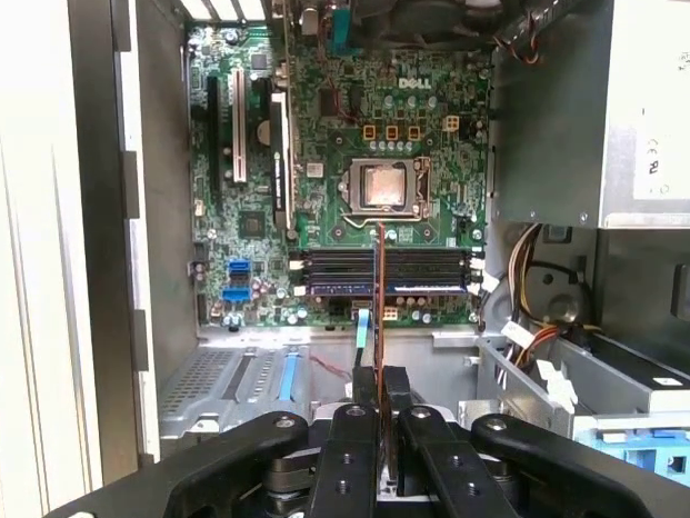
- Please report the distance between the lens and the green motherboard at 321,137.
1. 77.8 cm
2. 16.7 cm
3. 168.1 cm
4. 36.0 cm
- 4.
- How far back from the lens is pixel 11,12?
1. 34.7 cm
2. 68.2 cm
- 1.
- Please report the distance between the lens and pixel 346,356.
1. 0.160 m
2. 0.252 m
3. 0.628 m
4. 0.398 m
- 4.
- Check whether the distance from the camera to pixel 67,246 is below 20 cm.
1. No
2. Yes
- 1.
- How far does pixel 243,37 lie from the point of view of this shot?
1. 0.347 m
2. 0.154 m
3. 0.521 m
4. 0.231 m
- 1.
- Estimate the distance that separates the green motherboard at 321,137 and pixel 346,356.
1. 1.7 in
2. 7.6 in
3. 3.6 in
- 2.
